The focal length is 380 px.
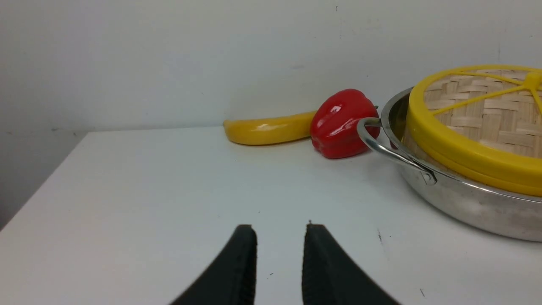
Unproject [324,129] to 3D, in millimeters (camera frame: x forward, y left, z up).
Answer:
(484, -65, 36)

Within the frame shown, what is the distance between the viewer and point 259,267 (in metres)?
0.351

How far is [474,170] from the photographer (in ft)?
1.122

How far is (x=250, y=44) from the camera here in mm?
532

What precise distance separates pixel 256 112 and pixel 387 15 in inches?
8.98

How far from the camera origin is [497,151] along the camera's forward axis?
13.08 inches

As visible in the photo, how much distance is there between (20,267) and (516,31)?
2.130ft

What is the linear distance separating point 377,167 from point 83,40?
43.1 cm

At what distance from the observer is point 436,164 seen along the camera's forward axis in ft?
1.224

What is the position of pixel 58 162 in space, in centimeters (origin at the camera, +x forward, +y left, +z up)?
(64.5, 36.0, -0.8)

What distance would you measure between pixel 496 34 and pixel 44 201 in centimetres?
61.7

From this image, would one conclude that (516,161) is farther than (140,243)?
No

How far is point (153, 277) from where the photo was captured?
0.348 meters

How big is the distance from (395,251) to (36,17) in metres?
0.530

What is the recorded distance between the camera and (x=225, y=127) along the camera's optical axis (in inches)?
22.09

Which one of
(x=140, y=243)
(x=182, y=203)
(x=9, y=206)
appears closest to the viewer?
(x=140, y=243)

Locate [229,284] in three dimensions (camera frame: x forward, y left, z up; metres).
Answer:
(0.080, 0.009, -0.027)

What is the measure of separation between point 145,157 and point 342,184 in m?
0.274

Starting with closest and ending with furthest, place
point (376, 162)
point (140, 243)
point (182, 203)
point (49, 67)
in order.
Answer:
point (140, 243) → point (182, 203) → point (376, 162) → point (49, 67)

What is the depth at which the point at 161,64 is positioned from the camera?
54.8cm

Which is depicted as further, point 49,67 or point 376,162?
point 49,67

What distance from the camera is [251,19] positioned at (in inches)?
20.19

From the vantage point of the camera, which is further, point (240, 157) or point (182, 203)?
point (240, 157)
